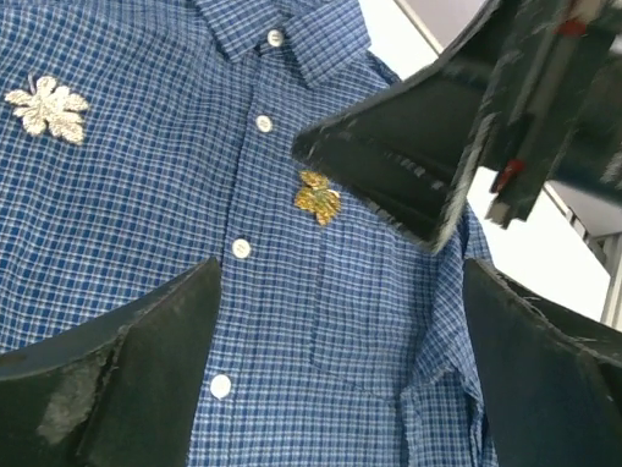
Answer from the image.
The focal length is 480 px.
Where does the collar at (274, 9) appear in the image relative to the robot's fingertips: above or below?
Above.
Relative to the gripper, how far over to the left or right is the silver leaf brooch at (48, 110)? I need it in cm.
Left by 16.5 cm.
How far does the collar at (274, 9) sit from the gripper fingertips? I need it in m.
0.282 m.
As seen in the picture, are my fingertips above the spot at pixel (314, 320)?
Yes.
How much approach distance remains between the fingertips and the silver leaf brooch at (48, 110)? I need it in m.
0.135 m.
